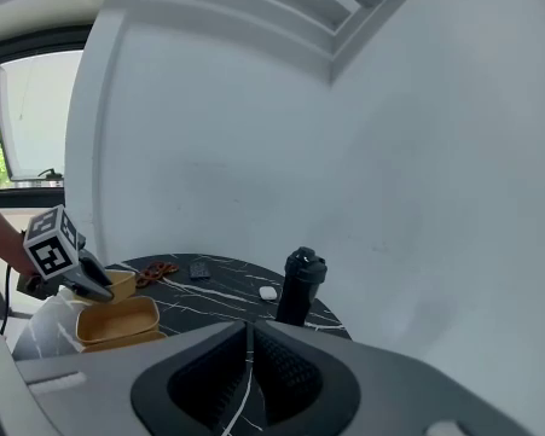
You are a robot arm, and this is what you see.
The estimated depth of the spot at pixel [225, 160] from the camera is 676mm.
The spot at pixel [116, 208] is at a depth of 520mm.
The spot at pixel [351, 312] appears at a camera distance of 659mm.
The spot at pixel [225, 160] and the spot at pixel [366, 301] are 758mm apart.
